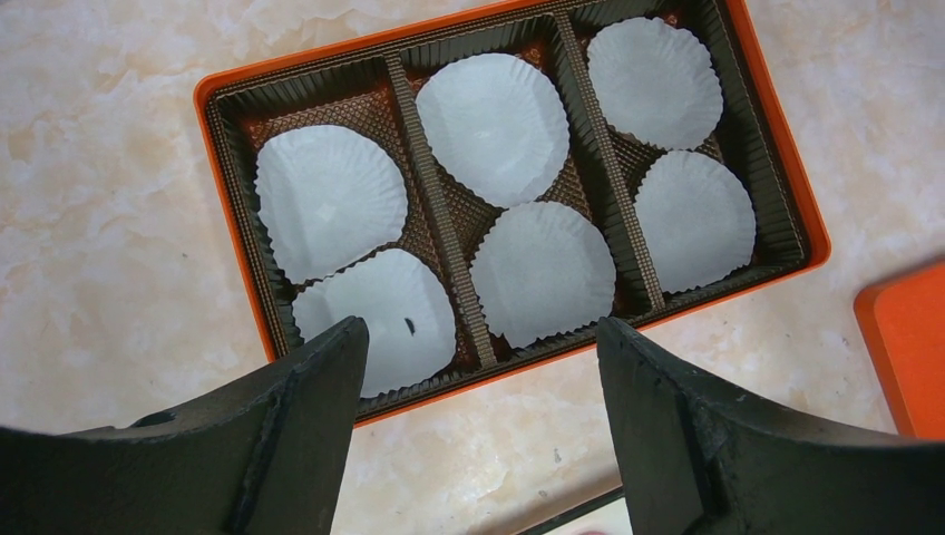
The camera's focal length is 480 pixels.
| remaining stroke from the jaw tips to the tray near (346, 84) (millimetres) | 192 |
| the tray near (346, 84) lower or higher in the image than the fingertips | higher |
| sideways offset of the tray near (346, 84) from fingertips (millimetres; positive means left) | +82 |
